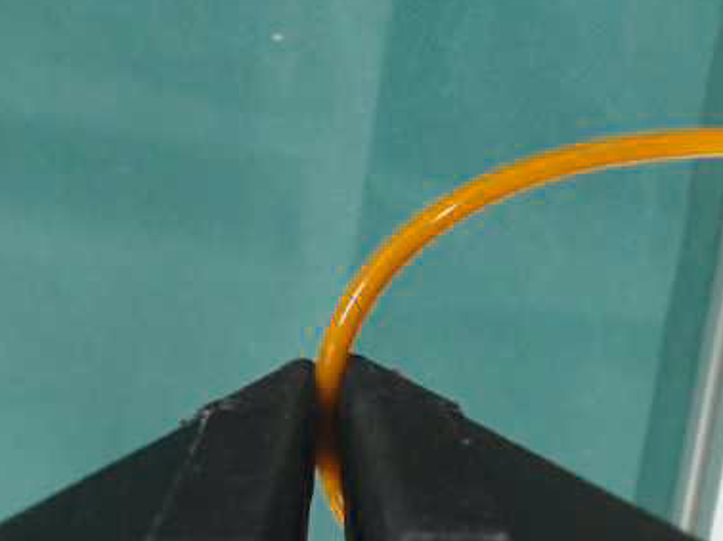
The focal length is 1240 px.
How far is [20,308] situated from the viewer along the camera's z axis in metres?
0.293

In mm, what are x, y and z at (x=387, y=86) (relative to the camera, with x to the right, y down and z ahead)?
(6, -42, 290)

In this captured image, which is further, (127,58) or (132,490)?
(127,58)

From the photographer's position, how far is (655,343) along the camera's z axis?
300mm

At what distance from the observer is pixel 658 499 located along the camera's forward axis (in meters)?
0.306

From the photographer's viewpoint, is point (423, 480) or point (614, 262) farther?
point (614, 262)

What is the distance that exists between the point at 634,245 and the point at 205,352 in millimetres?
105

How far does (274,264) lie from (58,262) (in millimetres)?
51

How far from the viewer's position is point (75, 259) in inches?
11.51

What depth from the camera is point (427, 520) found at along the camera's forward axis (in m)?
0.090

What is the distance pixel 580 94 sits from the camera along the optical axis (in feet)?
0.957

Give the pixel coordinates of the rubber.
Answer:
(563, 157)

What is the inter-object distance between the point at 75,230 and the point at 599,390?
0.430 feet

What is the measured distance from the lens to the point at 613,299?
0.298 meters

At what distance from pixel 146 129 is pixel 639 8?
11.6 cm

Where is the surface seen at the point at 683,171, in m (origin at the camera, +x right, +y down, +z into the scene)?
(0.075, -0.023, 0.295)

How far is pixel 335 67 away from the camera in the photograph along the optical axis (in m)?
0.289
